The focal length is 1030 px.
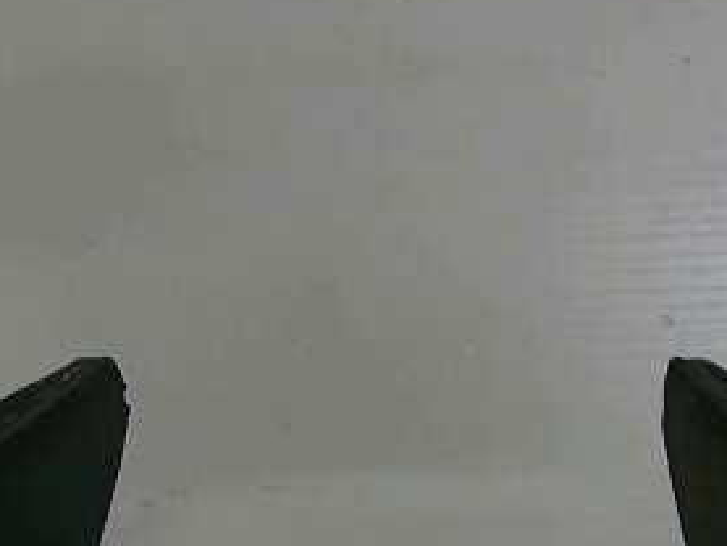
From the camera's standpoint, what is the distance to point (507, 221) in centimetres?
26.4

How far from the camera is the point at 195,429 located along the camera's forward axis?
0.27 meters

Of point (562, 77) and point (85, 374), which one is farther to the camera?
point (562, 77)

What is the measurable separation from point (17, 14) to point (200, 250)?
0.09 meters

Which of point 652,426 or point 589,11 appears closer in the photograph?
point 652,426

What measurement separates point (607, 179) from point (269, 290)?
0.303 ft

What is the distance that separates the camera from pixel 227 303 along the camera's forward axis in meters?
0.27

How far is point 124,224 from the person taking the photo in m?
0.28

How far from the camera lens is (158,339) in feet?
0.90

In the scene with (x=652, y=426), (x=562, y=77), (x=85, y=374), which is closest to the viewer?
(x=85, y=374)

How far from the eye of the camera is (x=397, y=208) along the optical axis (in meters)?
0.27

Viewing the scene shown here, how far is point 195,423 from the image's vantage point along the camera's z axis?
0.27m

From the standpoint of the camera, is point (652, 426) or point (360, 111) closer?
point (652, 426)

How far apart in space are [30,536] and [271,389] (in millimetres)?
146

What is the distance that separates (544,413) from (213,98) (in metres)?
0.12

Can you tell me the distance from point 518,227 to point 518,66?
0.04 metres

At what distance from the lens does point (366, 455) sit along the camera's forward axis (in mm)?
258

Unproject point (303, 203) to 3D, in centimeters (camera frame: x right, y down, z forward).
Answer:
(-1.6, -1.8, 27.4)

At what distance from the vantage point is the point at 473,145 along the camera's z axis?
0.27m

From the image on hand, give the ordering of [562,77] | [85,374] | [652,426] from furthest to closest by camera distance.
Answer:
[562,77] > [652,426] > [85,374]

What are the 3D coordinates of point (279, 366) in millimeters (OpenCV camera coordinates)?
(-21, 24, 266)

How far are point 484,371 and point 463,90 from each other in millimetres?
75

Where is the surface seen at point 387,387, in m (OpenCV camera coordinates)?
(0.006, 0.029, 0.261)
